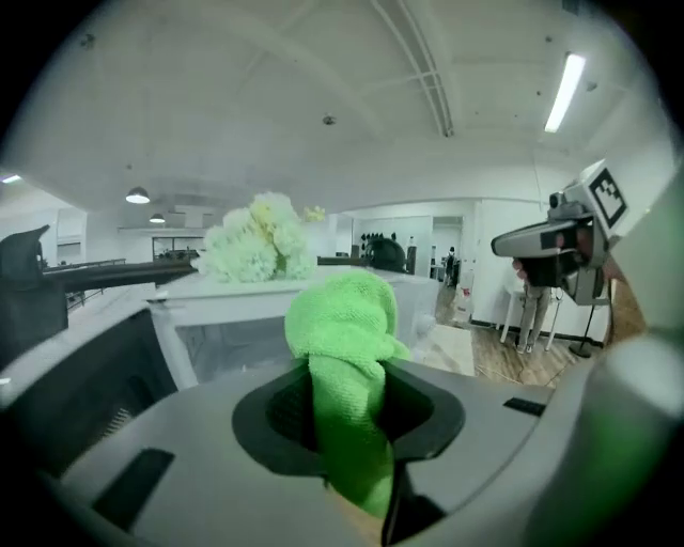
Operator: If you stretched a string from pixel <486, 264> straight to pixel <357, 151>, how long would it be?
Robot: 3.62 m
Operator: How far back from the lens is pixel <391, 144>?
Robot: 2.82 m
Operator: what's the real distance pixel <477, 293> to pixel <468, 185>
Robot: 1.92 m
